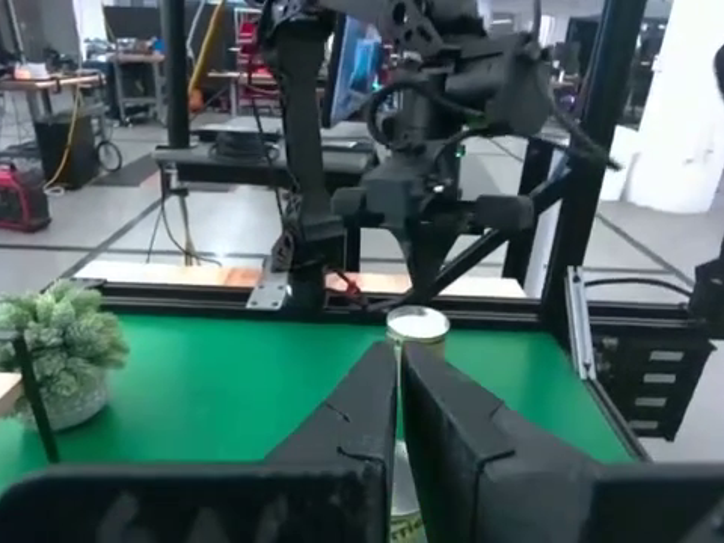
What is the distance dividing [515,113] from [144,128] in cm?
630.7

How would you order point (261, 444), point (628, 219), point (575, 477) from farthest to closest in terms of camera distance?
point (628, 219)
point (261, 444)
point (575, 477)

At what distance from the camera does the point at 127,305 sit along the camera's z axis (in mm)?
721

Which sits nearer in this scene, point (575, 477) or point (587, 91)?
point (575, 477)

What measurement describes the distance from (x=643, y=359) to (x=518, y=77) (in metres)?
0.570

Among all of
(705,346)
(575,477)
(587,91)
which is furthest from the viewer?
(705,346)

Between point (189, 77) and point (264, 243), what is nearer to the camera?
point (189, 77)

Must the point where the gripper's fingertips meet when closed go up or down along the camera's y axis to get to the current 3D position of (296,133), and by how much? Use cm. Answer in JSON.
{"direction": "up", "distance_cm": 19.4}

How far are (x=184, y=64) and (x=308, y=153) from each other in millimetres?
611

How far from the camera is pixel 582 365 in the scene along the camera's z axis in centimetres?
64.7

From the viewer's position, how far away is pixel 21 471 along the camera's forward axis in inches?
17.48

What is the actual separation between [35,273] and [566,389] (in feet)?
10.138

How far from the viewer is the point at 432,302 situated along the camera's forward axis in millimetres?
772

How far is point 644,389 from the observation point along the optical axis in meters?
0.769

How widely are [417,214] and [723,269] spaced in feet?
1.747

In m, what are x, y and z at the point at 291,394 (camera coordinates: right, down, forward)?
(-0.083, 0.144, 0.571)

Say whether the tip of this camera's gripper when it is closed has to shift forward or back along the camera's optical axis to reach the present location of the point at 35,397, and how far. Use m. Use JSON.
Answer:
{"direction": "forward", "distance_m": 0.240}

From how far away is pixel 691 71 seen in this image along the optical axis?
3621 millimetres

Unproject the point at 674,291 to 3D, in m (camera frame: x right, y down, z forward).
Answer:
(0.540, 0.035, 0.848)

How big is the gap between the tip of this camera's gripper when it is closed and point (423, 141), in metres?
0.339

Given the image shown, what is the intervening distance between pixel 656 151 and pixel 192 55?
399.7 cm

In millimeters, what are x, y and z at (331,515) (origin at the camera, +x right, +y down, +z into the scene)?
(-2, 18, 35)

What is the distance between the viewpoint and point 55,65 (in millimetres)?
4633

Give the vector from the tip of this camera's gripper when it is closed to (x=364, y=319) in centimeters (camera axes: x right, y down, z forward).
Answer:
(-0.5, 5.1, 61.9)

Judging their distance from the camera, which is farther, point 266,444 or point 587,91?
point 587,91

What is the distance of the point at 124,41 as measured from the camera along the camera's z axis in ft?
17.113

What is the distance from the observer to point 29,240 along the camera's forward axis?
322.8cm
